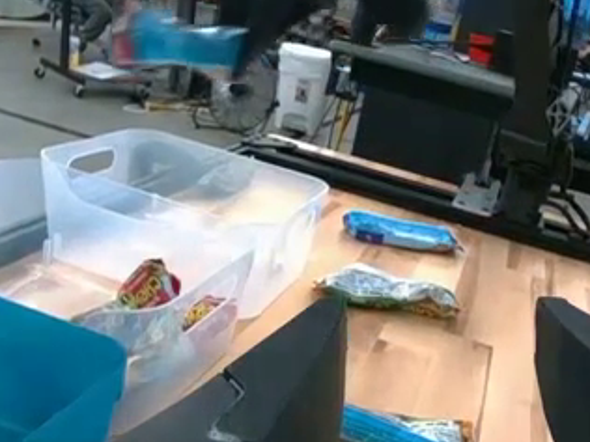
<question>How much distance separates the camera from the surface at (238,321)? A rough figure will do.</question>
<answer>The camera is 19 in from the surface at (238,321).</answer>
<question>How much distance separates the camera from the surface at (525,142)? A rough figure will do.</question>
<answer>The camera is 27 in from the surface at (525,142).</answer>
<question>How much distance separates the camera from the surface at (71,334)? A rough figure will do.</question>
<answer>The camera is 12 in from the surface at (71,334).</answer>
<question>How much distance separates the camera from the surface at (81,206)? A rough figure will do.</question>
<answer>The camera is 20 in from the surface at (81,206).</answer>
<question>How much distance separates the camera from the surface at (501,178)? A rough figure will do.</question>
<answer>The camera is 33 in from the surface at (501,178).</answer>
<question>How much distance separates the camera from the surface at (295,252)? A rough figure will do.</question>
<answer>The camera is 21 in from the surface at (295,252).</answer>
